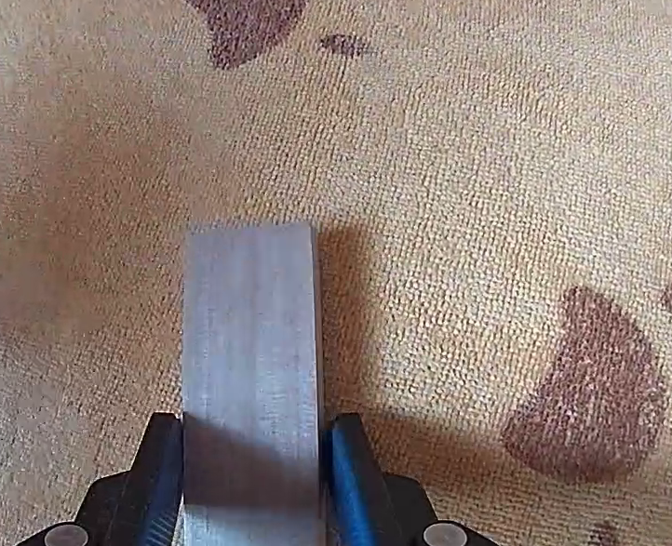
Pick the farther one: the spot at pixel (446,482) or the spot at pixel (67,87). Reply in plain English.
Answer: Of the pair the spot at pixel (446,482) and the spot at pixel (67,87), the one farther out is the spot at pixel (67,87).
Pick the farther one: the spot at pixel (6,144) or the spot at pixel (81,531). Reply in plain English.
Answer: Of the pair the spot at pixel (6,144) and the spot at pixel (81,531), the one farther out is the spot at pixel (6,144).
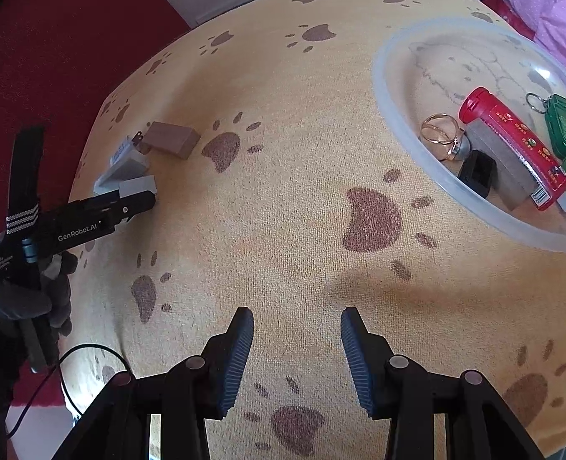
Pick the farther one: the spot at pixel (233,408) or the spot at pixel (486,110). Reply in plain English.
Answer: Of the pair the spot at pixel (233,408) and the spot at pixel (486,110), the one farther out is the spot at pixel (233,408).
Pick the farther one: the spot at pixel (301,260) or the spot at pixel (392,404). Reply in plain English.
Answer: Of the pair the spot at pixel (301,260) and the spot at pixel (392,404), the one farther out is the spot at pixel (301,260).
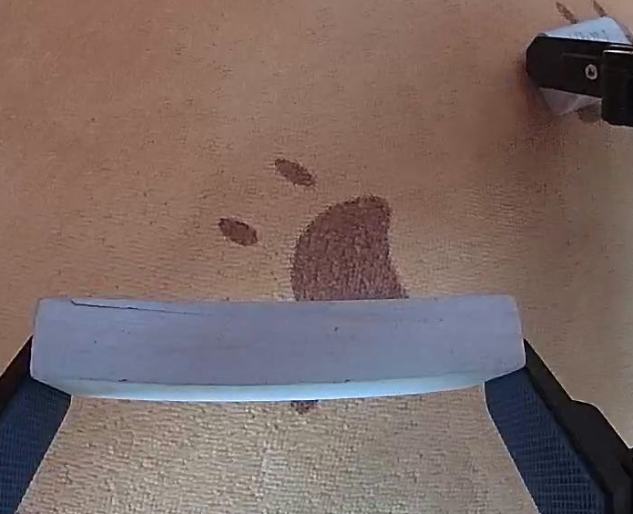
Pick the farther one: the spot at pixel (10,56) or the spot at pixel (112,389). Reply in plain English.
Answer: Of the pair the spot at pixel (10,56) and the spot at pixel (112,389), the one farther out is the spot at pixel (10,56).
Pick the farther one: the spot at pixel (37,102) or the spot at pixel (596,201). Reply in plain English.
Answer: Of the pair the spot at pixel (37,102) and the spot at pixel (596,201), the one farther out is the spot at pixel (596,201).
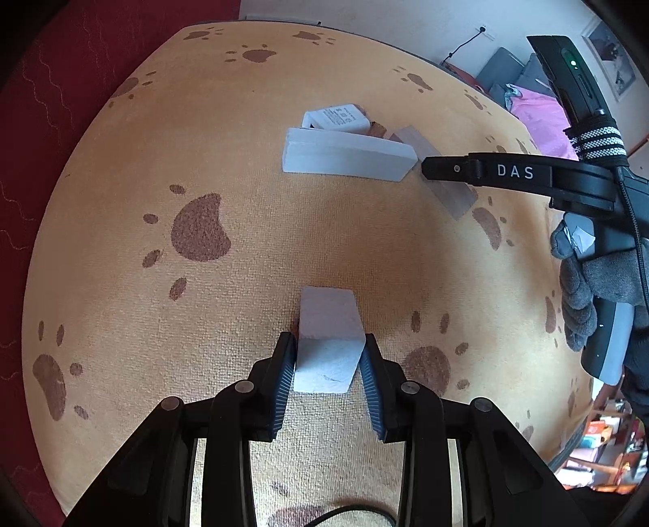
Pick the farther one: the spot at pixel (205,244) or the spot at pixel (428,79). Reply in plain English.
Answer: Of the pair the spot at pixel (205,244) and the spot at pixel (428,79), the one farther out is the spot at pixel (428,79).
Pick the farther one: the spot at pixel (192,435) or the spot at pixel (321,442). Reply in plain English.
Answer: Of the pair the spot at pixel (192,435) and the spot at pixel (321,442), the one farther out is the spot at pixel (321,442).
